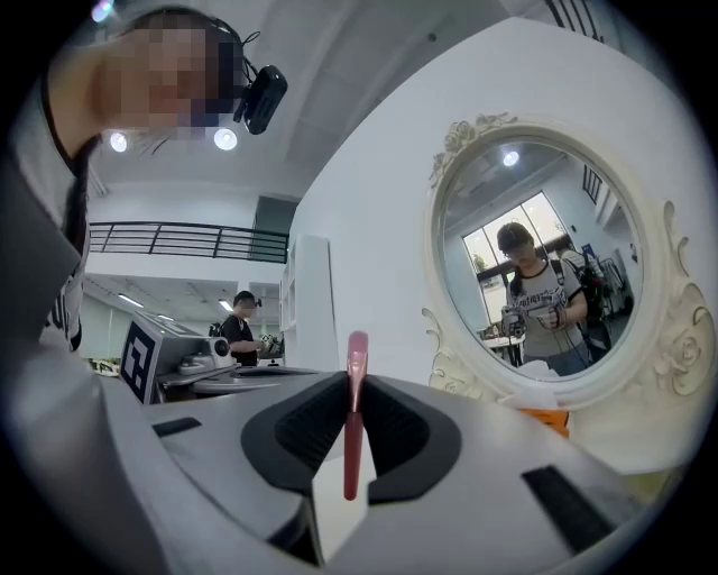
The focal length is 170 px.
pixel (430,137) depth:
48.0 centimetres
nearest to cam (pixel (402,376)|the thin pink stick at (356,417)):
the thin pink stick at (356,417)
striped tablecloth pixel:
not visible
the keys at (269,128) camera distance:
not found
